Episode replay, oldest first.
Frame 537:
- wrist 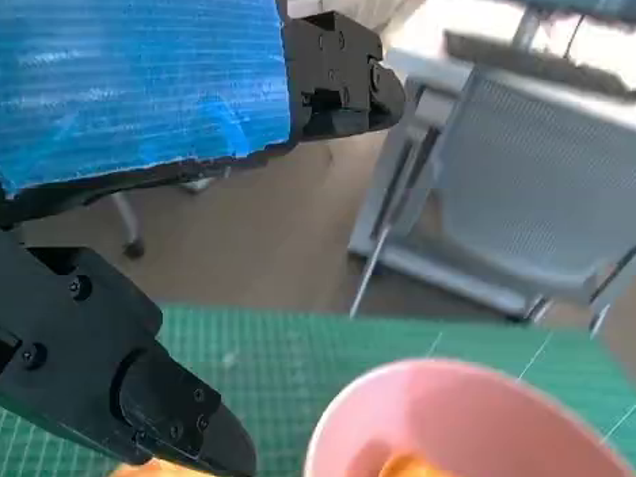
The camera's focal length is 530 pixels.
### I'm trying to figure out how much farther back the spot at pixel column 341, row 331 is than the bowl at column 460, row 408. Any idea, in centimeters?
About 11.8 cm

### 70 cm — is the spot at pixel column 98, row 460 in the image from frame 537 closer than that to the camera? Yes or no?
Yes

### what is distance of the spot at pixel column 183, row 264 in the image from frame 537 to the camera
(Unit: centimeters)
About 130.4 cm

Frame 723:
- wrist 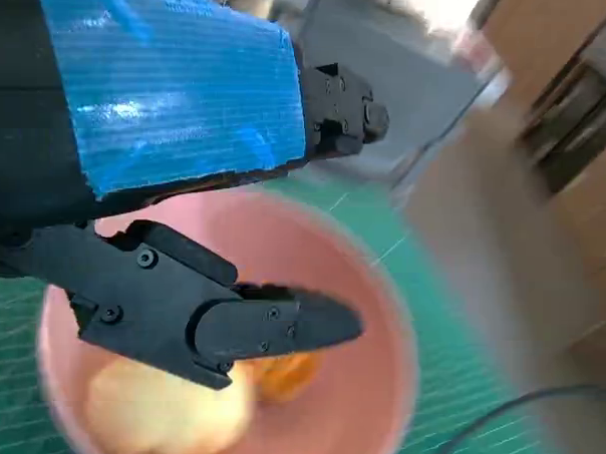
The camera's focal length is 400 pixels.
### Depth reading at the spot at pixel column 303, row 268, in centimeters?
About 29.5 cm

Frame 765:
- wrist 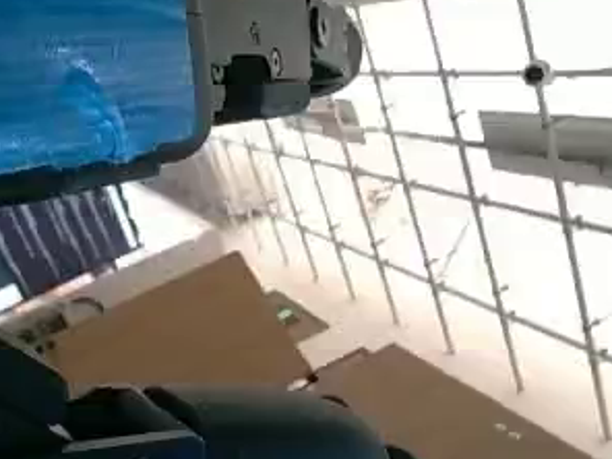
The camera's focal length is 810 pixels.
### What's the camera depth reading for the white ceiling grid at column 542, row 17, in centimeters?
About 291.0 cm

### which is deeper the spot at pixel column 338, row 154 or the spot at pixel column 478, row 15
The spot at pixel column 338, row 154

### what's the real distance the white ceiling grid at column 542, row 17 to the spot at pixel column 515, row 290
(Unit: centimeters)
About 121.5 cm

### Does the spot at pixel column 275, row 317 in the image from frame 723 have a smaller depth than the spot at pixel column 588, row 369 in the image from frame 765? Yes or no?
Yes

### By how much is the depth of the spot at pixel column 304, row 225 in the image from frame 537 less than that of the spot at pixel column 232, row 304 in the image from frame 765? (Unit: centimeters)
232.8 cm

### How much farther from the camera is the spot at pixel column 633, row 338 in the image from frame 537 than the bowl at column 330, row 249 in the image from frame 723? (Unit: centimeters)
134.5 cm

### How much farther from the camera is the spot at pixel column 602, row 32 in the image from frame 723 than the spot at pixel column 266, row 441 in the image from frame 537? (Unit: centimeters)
217.7 cm

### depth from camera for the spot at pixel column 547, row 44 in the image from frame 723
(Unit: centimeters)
About 294.0 cm

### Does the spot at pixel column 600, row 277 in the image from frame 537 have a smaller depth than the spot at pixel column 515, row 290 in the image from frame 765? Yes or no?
Yes

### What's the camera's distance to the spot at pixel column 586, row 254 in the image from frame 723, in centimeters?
About 200.2 cm

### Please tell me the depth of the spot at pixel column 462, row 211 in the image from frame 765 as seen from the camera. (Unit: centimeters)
About 375.6 cm

